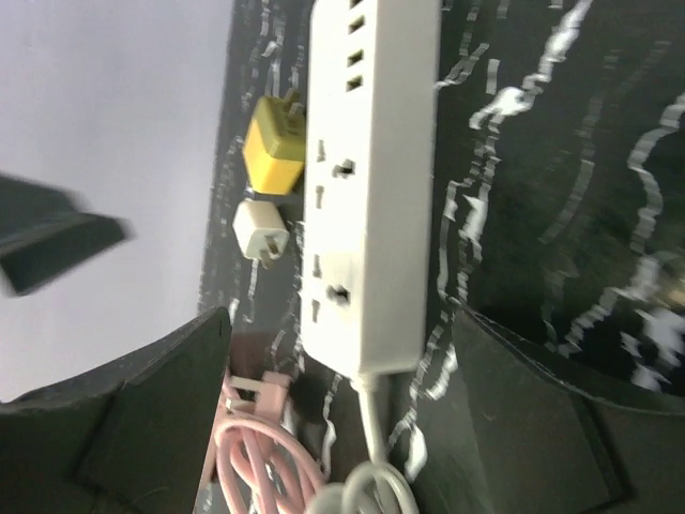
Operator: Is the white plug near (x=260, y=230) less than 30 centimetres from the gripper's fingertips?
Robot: yes
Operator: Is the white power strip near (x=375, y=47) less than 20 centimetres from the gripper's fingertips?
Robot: yes
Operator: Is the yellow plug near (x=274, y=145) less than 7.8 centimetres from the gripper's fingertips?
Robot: no
